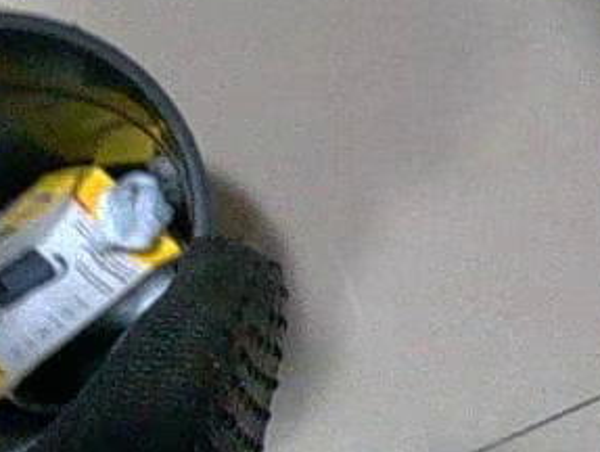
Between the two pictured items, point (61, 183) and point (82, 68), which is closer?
point (82, 68)

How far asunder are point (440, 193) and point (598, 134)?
0.159m

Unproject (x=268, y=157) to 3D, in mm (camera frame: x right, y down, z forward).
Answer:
(-25, -57, 708)

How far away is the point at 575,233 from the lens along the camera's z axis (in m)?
0.705

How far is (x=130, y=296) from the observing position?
0.628 meters

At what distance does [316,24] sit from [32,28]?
1.006 ft

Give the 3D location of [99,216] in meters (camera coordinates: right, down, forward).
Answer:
(-0.142, -0.007, 0.619)

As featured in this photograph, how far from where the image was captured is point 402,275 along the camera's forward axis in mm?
691

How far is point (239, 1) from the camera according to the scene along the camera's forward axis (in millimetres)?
738

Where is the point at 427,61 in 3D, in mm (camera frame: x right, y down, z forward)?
(114, -146, 734)

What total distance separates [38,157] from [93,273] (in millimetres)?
104

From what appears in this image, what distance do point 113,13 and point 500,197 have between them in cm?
36.7

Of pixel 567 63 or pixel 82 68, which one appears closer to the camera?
pixel 82 68

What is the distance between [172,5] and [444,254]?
0.317 metres

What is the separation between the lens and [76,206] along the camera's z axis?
619mm

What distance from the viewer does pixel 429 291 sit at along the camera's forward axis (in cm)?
68.9

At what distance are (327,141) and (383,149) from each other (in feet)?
0.160

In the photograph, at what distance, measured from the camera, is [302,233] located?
695 mm

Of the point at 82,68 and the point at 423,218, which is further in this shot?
the point at 423,218

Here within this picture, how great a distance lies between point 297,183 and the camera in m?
0.704

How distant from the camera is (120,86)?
51.9 centimetres
